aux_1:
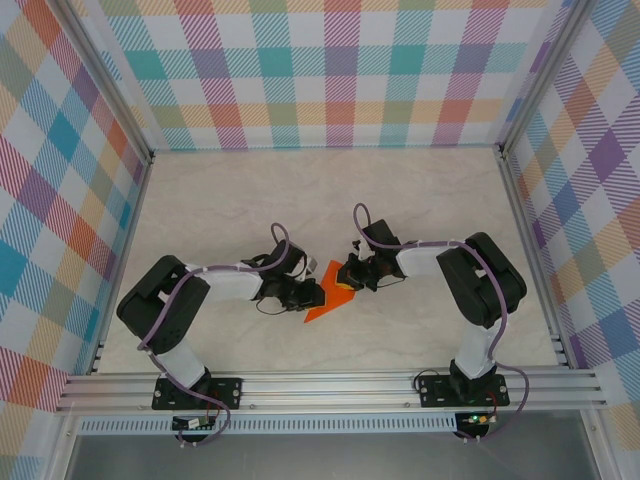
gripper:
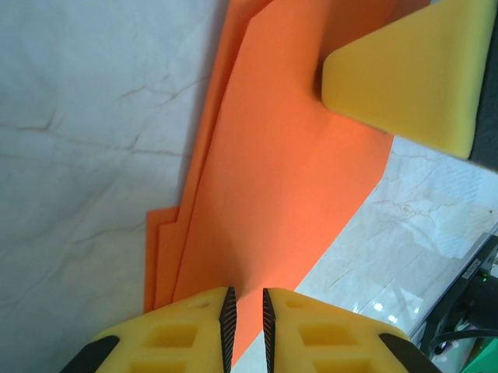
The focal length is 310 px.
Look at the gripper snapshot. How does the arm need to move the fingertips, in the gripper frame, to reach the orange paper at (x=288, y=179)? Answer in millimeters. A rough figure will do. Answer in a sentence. I can touch the orange paper at (x=288, y=179) with my fingertips by moving 13 millimetres right, 34 millimetres up and 17 millimetres forward.
